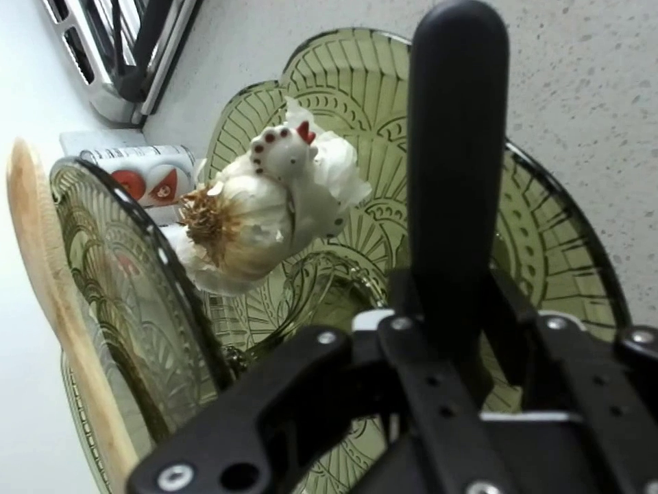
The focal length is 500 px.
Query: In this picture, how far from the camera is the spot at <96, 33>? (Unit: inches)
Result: 26.5 in
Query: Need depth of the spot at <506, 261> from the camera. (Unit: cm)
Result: 20.4 cm
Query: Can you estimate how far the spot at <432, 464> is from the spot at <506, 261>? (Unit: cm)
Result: 14.4 cm
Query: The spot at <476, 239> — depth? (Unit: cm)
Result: 14.7 cm
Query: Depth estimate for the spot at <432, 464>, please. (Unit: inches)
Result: 2.9 in
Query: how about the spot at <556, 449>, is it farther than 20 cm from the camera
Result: No
